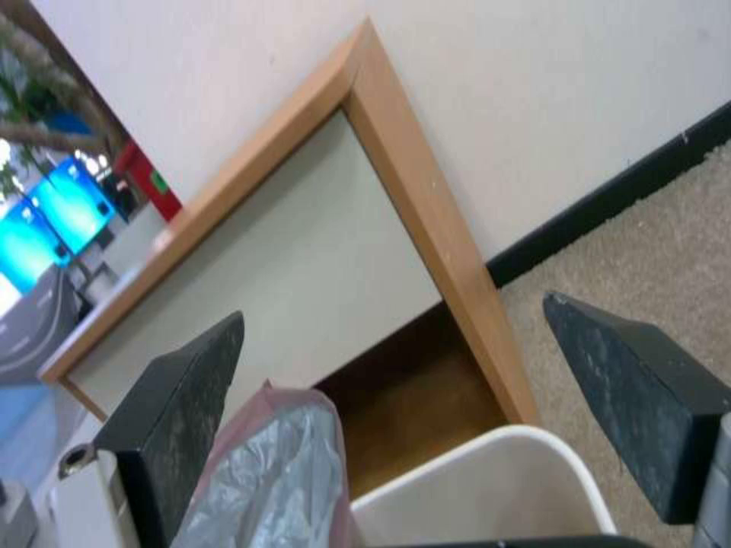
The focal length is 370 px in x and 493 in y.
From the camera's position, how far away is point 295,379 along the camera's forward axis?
0.397 meters

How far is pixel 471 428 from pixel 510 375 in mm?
99

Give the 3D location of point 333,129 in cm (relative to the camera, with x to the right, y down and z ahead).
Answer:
(-2.4, -8.1, 27.6)

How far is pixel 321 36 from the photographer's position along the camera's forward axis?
584 mm

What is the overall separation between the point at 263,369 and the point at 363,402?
306 mm

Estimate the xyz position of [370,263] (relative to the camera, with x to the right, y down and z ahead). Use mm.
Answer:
(4, -7, 330)

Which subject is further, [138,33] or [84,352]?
[138,33]

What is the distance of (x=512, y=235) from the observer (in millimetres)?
722

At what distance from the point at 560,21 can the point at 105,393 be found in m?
0.729

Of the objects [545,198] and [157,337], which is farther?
[545,198]

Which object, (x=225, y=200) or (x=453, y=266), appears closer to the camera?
(x=225, y=200)

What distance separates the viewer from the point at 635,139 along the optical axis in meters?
0.647

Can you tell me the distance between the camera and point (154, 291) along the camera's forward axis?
1.119 feet

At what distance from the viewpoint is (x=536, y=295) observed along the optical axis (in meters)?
0.696

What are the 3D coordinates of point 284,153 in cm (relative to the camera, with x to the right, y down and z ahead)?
(-5.9, -6.6, 26.9)

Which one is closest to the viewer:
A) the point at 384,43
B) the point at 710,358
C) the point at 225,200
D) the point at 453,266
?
the point at 225,200

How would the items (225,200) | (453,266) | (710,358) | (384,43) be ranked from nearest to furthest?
(225,200), (453,266), (710,358), (384,43)

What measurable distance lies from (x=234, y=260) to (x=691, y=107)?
29.87 inches

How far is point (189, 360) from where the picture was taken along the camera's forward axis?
0.093 meters

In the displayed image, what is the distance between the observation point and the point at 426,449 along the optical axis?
524mm

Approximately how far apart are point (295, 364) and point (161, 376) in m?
0.303

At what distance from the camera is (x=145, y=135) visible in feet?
2.128

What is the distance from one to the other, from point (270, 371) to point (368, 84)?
23.6 cm
